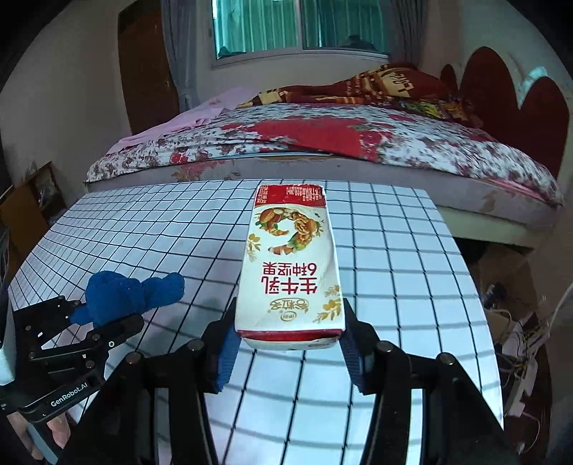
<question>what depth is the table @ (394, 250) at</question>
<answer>266 millimetres</answer>
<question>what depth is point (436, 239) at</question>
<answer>272 millimetres</answer>
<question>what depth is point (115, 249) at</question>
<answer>323 millimetres</answer>
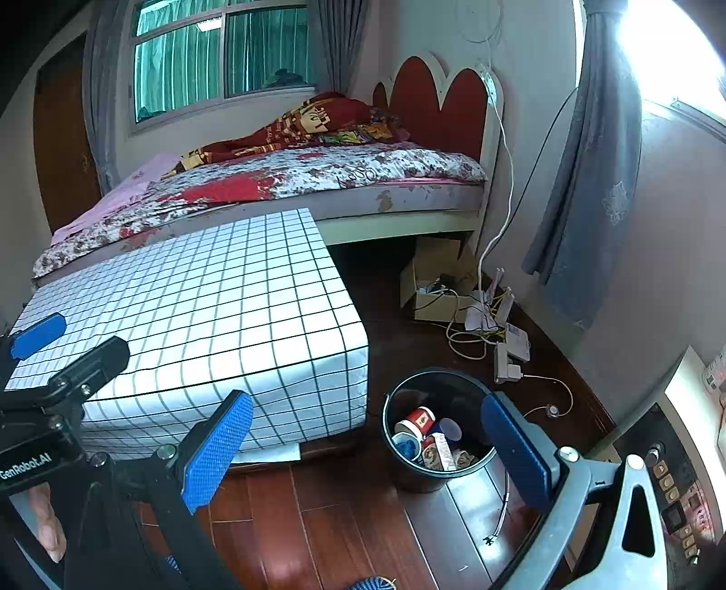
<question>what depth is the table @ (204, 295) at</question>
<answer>436 millimetres</answer>
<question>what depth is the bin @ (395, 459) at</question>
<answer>443 millimetres</answer>
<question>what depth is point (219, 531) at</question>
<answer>448 millimetres</answer>
